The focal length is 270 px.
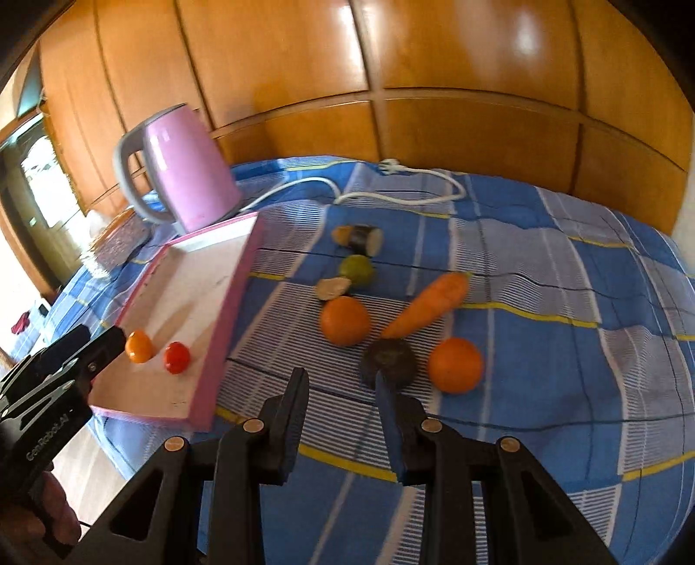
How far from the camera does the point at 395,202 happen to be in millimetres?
324

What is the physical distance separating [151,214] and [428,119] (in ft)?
1.62

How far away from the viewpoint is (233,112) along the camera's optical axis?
1.437 feet

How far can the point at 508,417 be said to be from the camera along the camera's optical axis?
0.482 ft

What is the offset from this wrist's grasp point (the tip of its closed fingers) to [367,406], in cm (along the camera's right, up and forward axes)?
(1.7, -3.6, 4.8)

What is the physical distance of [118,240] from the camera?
43.2cm

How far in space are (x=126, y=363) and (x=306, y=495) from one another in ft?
0.86

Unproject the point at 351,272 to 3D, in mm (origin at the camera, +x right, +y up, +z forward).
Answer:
(9, 28, 246)

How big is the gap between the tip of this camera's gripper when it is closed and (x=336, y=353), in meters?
0.08

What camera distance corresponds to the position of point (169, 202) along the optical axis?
35.9 centimetres

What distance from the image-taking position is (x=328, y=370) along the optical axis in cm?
20.3

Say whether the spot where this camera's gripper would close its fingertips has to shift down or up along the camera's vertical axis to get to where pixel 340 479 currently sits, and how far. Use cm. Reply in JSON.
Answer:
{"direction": "down", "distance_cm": 7.5}

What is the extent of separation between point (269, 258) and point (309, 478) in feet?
0.83

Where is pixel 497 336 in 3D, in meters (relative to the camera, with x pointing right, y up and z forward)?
(0.129, -0.028, 0.195)

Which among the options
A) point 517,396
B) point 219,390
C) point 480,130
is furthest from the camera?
point 480,130

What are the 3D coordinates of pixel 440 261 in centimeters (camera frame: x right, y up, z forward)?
(10.5, 4.4, 26.8)

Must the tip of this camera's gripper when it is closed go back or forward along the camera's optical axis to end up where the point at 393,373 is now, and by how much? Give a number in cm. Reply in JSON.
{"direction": "forward", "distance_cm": 4.3}

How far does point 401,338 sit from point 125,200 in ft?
3.74

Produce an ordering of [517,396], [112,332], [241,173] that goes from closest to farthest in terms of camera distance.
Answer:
[112,332] < [517,396] < [241,173]

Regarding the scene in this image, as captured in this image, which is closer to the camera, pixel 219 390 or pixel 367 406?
pixel 367 406

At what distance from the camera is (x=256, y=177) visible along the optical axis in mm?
525

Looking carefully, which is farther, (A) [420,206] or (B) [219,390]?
(A) [420,206]

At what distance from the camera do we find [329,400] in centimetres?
18.5

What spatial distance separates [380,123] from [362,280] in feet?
1.13

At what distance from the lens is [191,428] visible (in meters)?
0.17

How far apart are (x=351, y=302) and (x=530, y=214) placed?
11.75 inches

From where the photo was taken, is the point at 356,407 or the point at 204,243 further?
the point at 204,243
